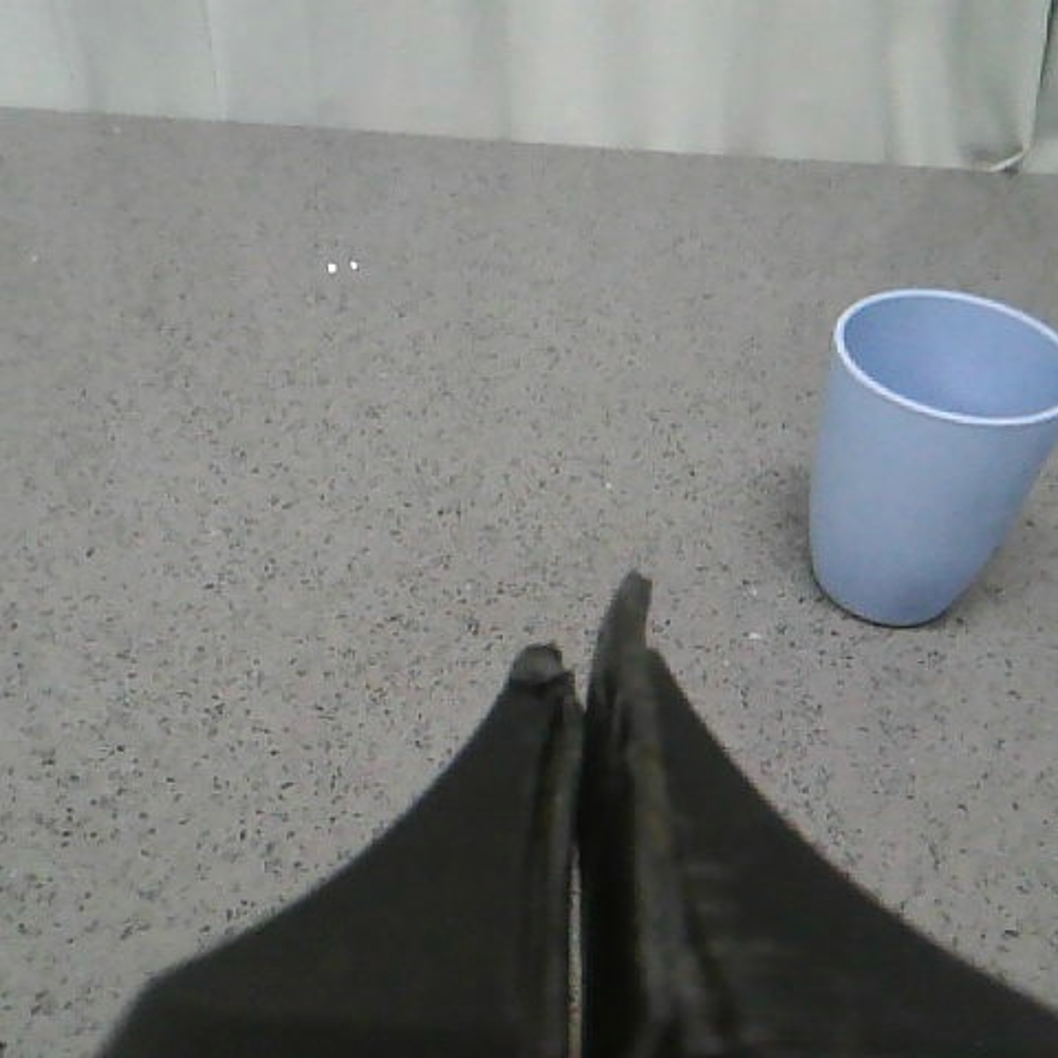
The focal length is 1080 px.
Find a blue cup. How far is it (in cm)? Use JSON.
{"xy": [955, 395], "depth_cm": 39.3}
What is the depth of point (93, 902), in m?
0.302
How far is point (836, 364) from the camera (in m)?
0.350
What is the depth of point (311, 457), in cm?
45.5
